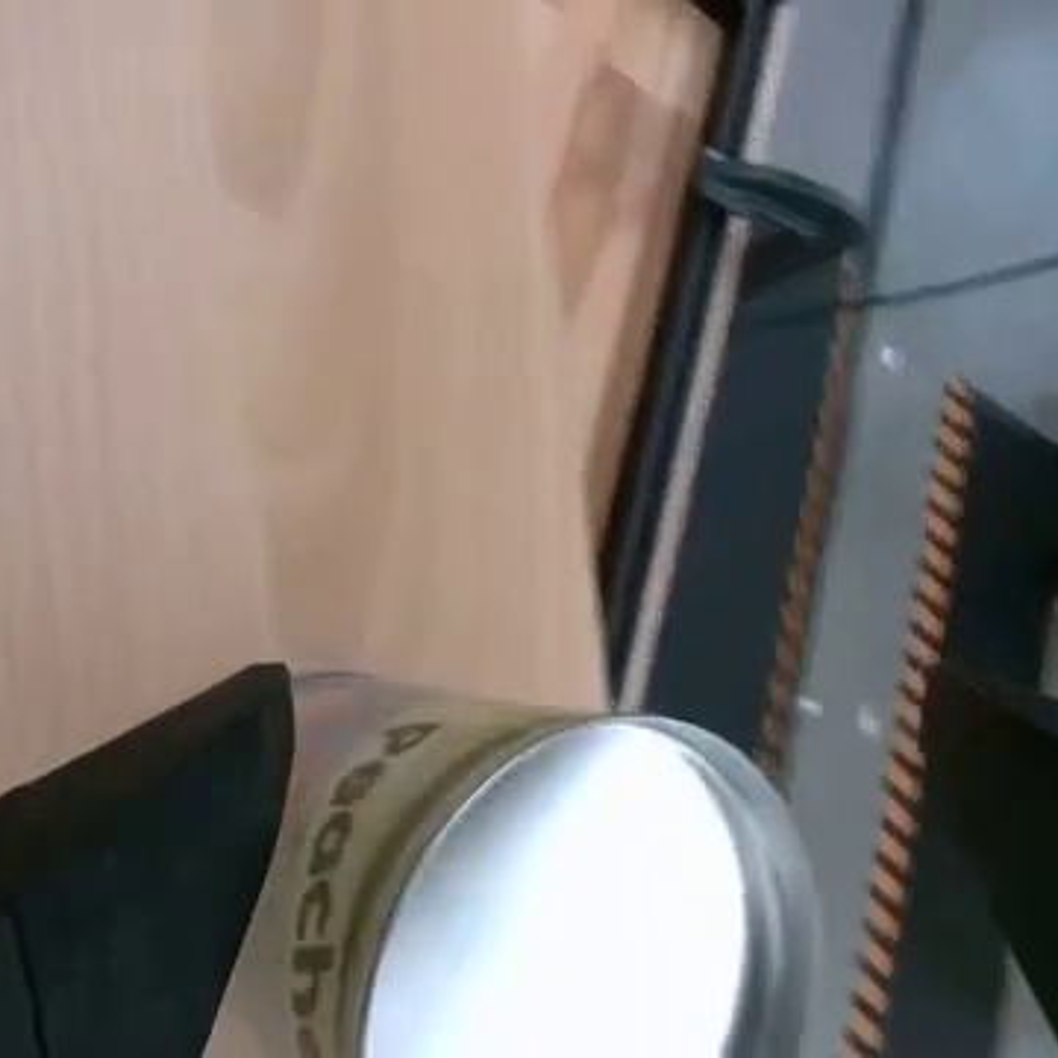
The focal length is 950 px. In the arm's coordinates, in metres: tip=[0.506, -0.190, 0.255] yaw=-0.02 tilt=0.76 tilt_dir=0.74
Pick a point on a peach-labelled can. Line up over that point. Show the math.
Peach-labelled can: pixel (542, 900)
Where the gripper would land: (534, 695)
Gap right in the picture ≈ -0.001 m
Gap up in the picture ≈ -0.025 m
Picture right, in the arm's axes = (cos(yaw), sin(yaw)) = (cos(-0.02), sin(-0.02)) = (1.000, -0.020)
Picture up, in the arm's axes = (-sin(yaw), cos(yaw)) = (0.020, 1.000)
Move = gap right × picture right + gap up × picture up = -0.001 × (1.000, -0.020) + (-0.025) × (0.020, 1.000) = (-0.002, -0.025) m
Goal = tip + move = (0.506, -0.190) + (-0.002, -0.025) = (0.504, -0.215) m
Distance to move = √((-0.002)² + (-0.025)²) = 0.025 m
Lined up already (within 0.02 m)? 0.025 ≥ 0.02, so no
